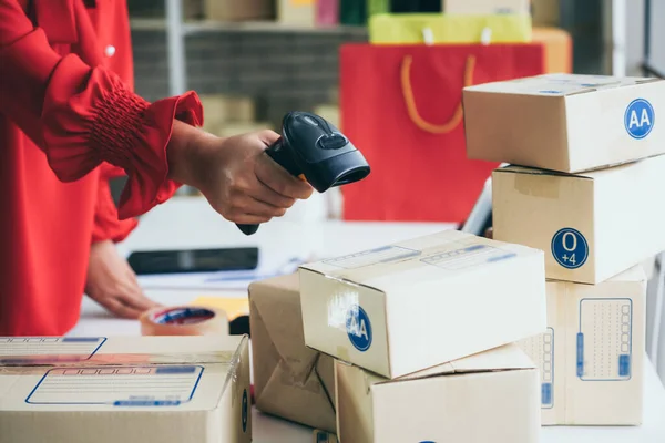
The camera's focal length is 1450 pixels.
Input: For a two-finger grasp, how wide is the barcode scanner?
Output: My estimate is 0.07 metres.
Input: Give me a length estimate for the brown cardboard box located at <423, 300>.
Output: It measures roughly 0.22 metres.
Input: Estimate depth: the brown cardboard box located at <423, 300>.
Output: Roughly 1.28 metres.
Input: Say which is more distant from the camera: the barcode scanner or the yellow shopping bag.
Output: It would be the yellow shopping bag.
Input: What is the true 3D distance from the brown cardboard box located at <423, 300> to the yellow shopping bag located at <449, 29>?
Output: About 1.06 metres, straight-line.
